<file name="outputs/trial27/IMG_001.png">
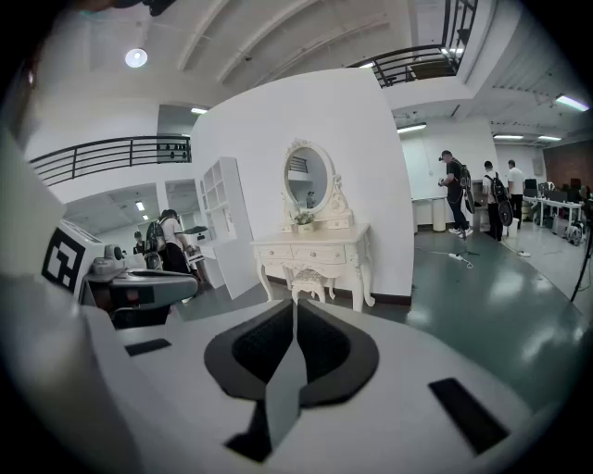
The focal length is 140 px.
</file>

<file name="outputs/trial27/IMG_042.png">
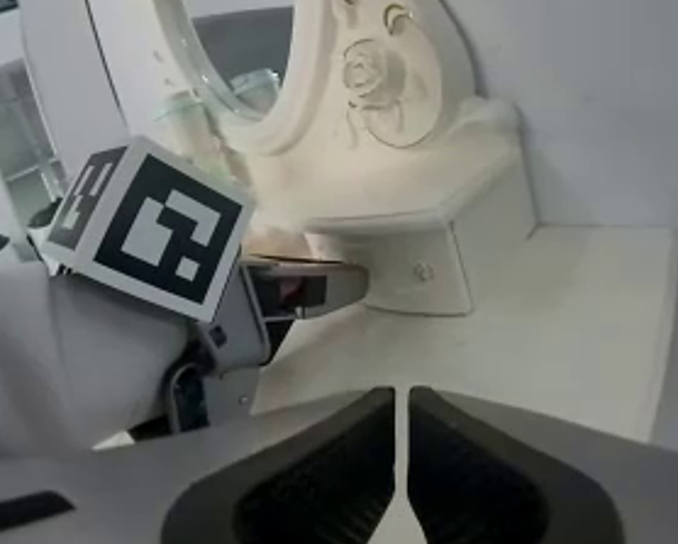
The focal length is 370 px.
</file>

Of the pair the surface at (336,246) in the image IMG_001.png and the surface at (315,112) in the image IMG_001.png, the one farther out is the surface at (315,112) in the image IMG_001.png.
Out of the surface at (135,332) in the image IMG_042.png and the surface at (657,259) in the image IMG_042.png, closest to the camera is the surface at (135,332) in the image IMG_042.png.
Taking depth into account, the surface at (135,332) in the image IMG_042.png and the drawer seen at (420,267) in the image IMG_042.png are 0.175 metres apart.
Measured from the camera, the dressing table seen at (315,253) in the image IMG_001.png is 0.877 metres away.
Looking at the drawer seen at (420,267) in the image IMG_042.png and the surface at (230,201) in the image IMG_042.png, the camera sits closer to the surface at (230,201) in the image IMG_042.png.
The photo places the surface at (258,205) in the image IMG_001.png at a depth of 1.726 metres.
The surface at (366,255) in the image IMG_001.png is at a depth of 1.009 metres.
